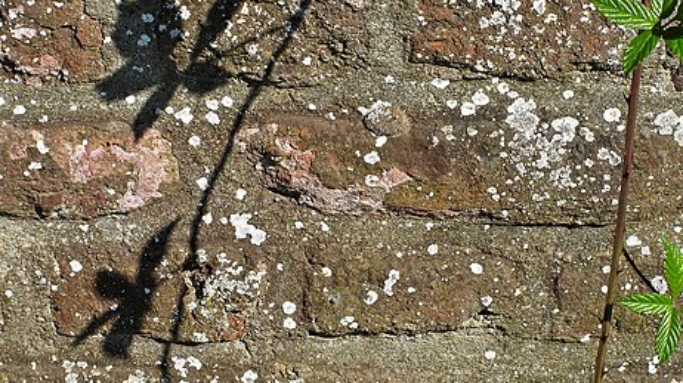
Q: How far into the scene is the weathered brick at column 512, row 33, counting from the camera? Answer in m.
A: 1.36
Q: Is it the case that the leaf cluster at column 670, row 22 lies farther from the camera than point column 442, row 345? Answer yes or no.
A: No.
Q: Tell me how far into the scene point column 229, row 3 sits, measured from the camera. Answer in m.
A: 1.35
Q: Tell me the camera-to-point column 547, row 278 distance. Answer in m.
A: 1.42
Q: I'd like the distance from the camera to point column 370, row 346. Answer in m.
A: 1.43
